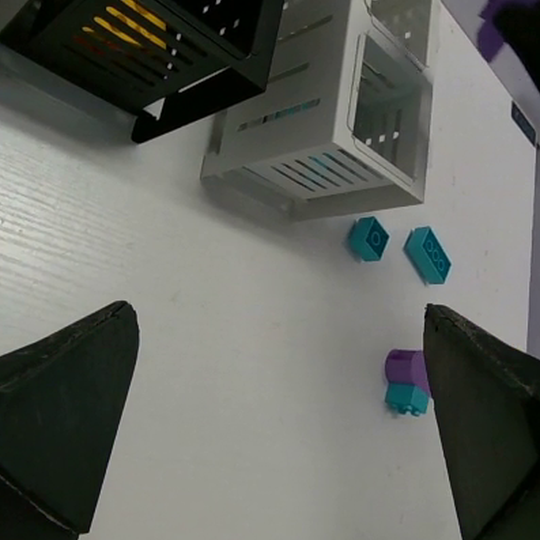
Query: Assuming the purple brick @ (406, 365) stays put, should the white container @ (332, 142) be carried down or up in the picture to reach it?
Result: Down.
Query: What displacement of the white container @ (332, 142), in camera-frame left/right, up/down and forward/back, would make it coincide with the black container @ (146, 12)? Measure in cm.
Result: 9 centimeters left, 5 centimeters up, 7 centimeters back.
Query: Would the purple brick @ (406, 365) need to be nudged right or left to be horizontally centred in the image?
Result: Left.
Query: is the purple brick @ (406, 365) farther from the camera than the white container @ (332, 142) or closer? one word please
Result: Farther.
